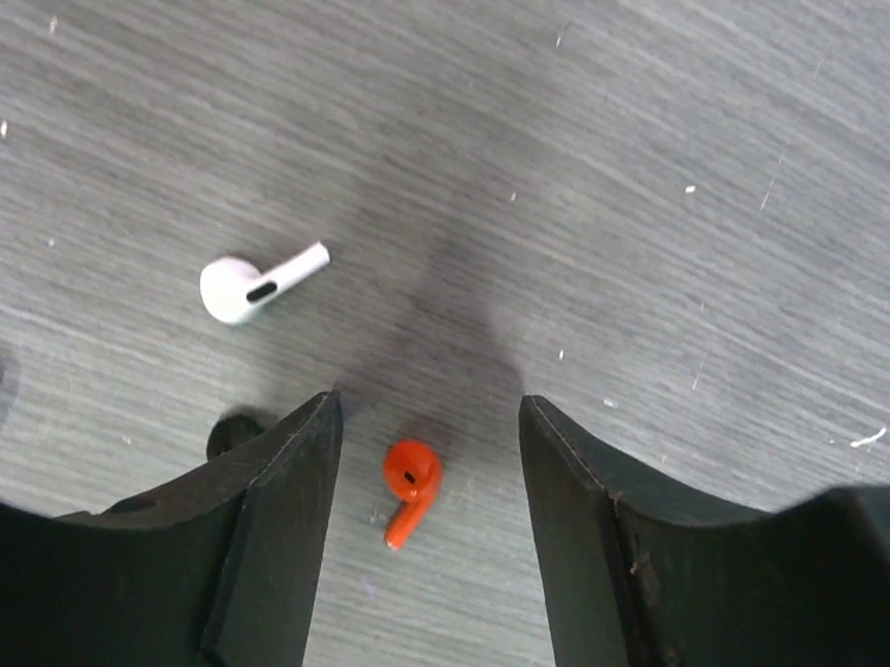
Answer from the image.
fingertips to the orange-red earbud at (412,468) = 2 cm
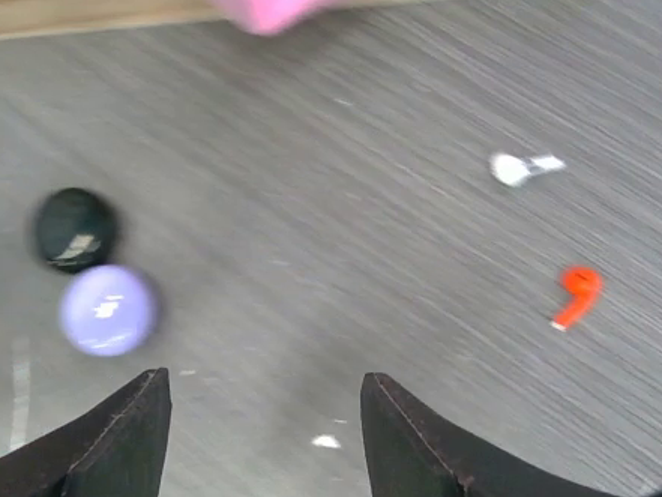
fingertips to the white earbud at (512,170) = 21 cm
